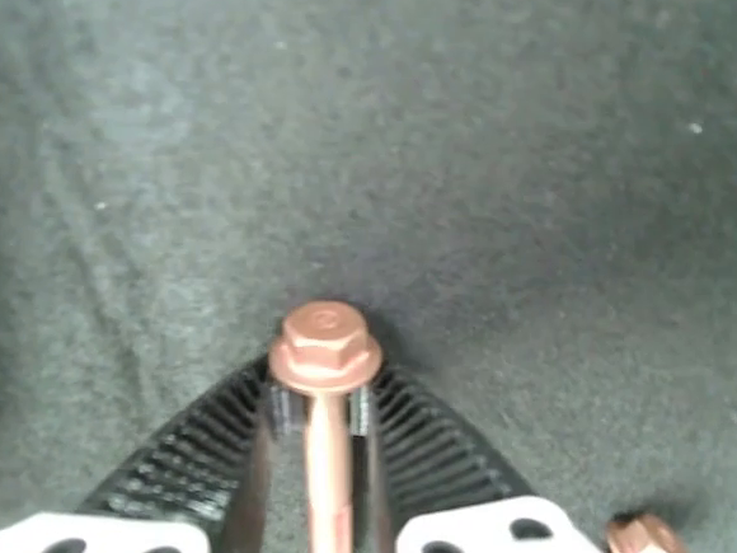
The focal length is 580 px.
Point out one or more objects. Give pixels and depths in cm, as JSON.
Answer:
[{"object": "bolt", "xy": [327, 343], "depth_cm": 10.5}]

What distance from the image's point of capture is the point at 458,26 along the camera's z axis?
9.5 cm

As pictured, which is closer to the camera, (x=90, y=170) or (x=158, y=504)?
(x=158, y=504)

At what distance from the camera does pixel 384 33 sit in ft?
0.312

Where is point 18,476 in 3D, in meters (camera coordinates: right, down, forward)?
(-0.085, 0.049, 0.141)

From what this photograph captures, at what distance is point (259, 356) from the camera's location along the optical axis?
12.2cm

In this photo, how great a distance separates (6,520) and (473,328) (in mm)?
129

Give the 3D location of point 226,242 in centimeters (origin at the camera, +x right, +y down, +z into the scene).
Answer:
(-2.8, -0.7, 11.2)

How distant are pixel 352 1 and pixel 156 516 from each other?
82mm

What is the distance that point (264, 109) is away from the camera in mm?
100

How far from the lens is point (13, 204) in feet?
0.350

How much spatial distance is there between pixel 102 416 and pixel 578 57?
0.406ft

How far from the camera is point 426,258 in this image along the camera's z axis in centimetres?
11.6

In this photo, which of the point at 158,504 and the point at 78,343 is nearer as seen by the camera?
the point at 158,504

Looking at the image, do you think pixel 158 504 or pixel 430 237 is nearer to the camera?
pixel 158 504

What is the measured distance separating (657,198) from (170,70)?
0.301 ft

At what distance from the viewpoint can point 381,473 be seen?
91 mm

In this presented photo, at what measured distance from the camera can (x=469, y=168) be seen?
107 millimetres
